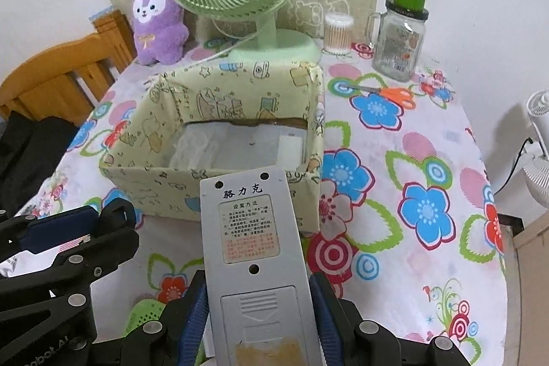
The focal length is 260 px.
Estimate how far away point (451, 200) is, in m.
0.256
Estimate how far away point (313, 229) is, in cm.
23.4
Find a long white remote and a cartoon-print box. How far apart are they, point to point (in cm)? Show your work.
Long white remote: pixel (263, 324), depth ≈ 9.7 cm
Cartoon-print box: pixel (249, 94), depth ≈ 28.1 cm
Offset across the image ≈ 18.3 cm
Depth offset = 28.1 - 9.7 = 18.4 cm
Straight-line distance = sqrt(offset across the image^2 + depth offset^2) = sqrt(18.3^2 + 18.4^2) = 26.0 cm
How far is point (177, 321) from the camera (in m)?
0.080
